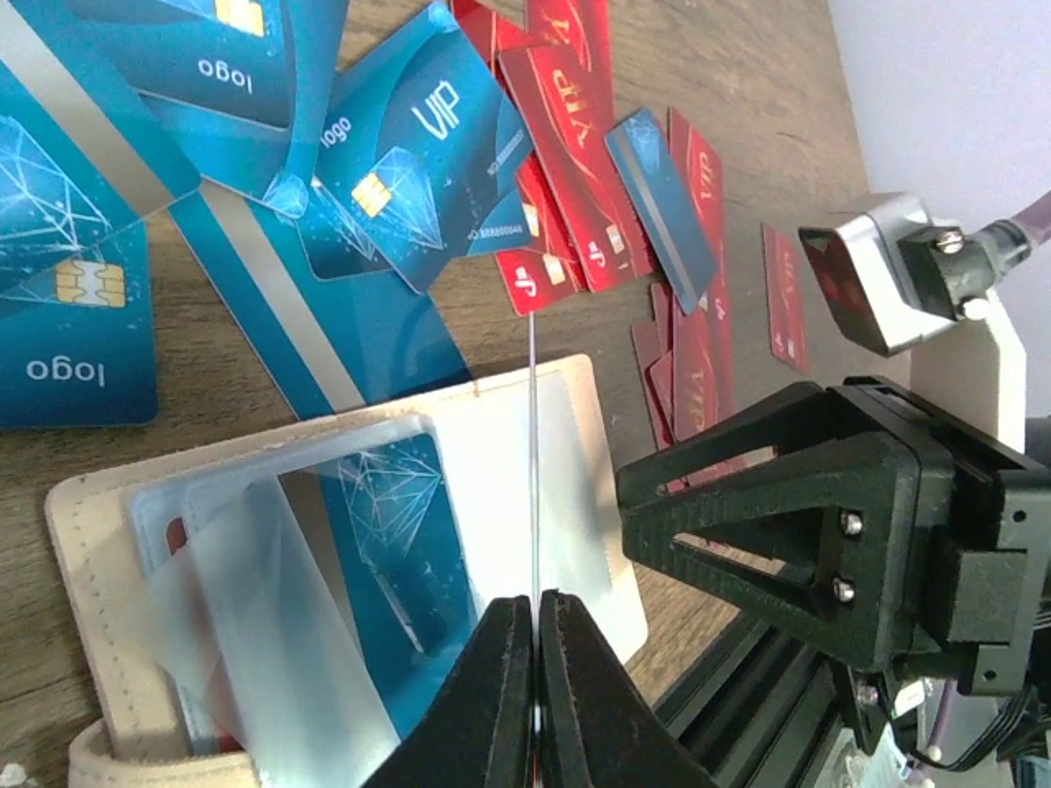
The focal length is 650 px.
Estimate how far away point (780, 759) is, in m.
0.293
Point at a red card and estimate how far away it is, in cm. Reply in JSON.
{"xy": [779, 250], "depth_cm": 40.1}
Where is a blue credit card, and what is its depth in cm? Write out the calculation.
Location: (659, 192)
Opposite edges: (626, 119), (703, 295)
Size in pixels = √((703 - 626)² + (295 - 119)²) = 192 px
Real size ≈ 8.6 cm
Depth = focal length · real size / size in pixels = 650 · 8.6 / 192 = 29.1 cm
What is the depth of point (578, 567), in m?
0.206
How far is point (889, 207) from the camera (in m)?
0.172
